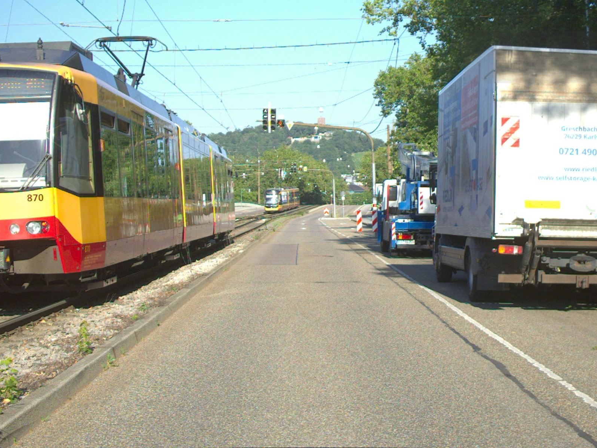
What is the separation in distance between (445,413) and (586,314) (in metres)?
9.08

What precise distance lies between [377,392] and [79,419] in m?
2.55

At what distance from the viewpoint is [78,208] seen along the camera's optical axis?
56.9 ft

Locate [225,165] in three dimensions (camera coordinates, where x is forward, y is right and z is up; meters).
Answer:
(40.48, -2.30, 1.84)

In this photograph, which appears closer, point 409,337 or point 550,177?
point 409,337

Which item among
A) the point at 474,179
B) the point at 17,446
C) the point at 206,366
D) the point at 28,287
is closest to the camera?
the point at 17,446

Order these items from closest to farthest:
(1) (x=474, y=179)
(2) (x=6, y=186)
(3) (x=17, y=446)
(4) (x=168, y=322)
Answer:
(3) (x=17, y=446) → (4) (x=168, y=322) → (2) (x=6, y=186) → (1) (x=474, y=179)

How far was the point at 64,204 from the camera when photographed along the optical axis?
1702cm

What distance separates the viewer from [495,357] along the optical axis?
42.1 feet

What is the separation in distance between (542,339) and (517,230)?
3.36 meters

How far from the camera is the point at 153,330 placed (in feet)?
47.6

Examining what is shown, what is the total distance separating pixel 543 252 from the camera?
18110 mm

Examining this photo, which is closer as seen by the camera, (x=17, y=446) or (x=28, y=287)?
(x=17, y=446)

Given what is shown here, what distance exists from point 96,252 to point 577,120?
6.88 metres

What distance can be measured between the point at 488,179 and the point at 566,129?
1.99m

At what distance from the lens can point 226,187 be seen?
1595 inches

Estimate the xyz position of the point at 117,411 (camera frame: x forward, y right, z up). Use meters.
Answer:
(9.33, -1.32, -1.35)

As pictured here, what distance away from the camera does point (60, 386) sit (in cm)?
974

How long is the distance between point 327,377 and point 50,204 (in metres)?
6.86

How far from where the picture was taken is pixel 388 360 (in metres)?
12.6

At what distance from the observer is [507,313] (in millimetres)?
17996

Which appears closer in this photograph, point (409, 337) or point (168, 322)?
point (409, 337)

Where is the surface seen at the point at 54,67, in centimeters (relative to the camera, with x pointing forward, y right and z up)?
(1738, -332, 212)
